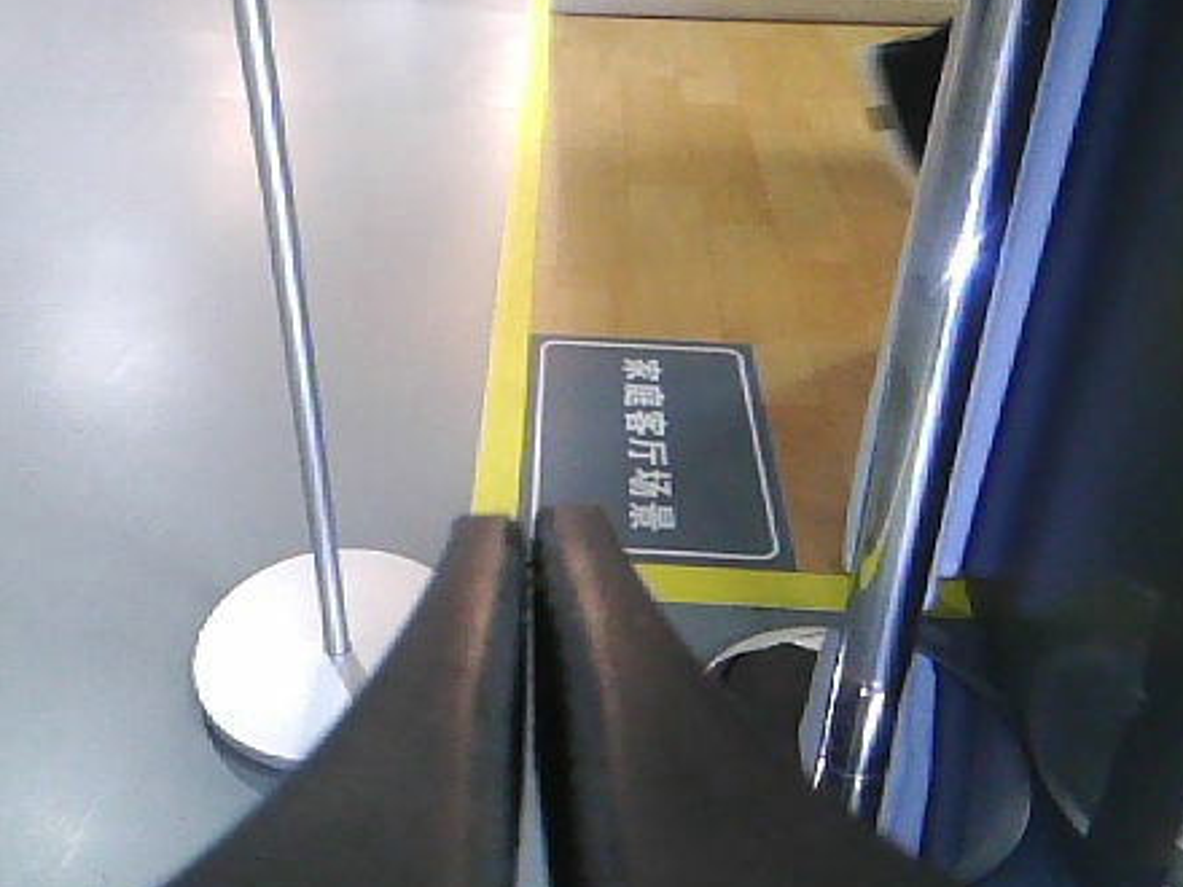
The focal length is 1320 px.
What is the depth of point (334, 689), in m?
1.24
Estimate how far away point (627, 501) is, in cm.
153.0
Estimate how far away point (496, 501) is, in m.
1.53
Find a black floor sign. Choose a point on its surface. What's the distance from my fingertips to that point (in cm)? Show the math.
Where the fingertips would meet: pixel (527, 598), depth ≈ 12.0 cm
Black floor sign: pixel (649, 428), depth ≈ 164.9 cm
Forward = object depth - fingertip depth = 164.9 - 12.0 = 152.9 cm
Right of the fingertips ≈ 15.5 cm
Down from the fingertips ≈ 17.1 cm
Straight-line distance = sqrt(forward^2 + right^2 + down^2) = sqrt(152.9^2 + 15.5^2 + 17.1^2) = 154.6 cm
